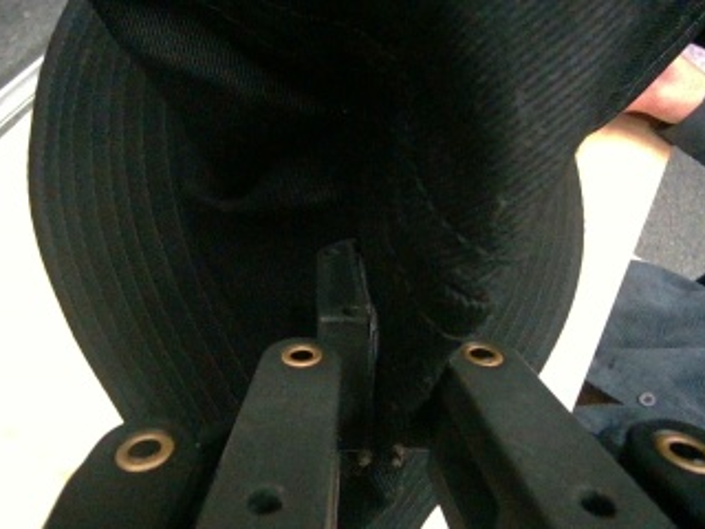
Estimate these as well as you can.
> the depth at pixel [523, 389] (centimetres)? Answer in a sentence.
The depth of pixel [523, 389] is 7.1 cm.
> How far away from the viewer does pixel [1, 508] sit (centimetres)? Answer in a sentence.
The distance between the lens and pixel [1, 508] is 34.6 cm.
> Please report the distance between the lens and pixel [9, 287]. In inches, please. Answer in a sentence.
From the viewpoint of this photo, pixel [9, 287] is 15.9 in away.
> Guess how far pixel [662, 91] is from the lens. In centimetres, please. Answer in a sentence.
From the viewpoint of this photo, pixel [662, 91] is 49.3 cm away.
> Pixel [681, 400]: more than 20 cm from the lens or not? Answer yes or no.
yes
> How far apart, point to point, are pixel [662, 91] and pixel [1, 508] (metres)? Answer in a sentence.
From pixel [662, 91] to pixel [1, 508] it is 0.696 m.
